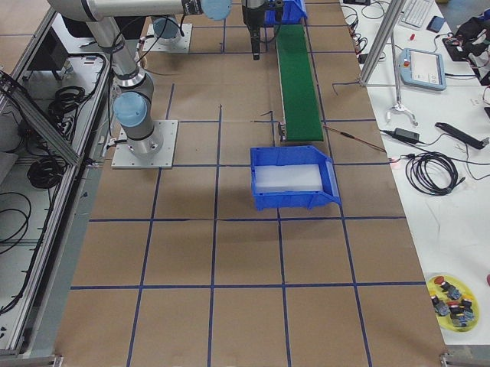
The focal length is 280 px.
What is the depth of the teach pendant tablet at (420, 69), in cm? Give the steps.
Endpoints: (397, 67), (443, 71)
True size ≈ 24.2 cm
Size in the image = √((443 - 397)² + (71 - 67)²) = 46 px
Distance from the camera = focal length · true size / size in the image = 280 · 24.2 / 46 = 147.3 cm
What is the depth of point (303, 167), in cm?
114.0
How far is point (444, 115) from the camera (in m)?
1.399
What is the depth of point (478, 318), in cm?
94.7
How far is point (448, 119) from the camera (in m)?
1.393
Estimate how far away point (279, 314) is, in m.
0.901
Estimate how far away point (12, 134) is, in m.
2.082
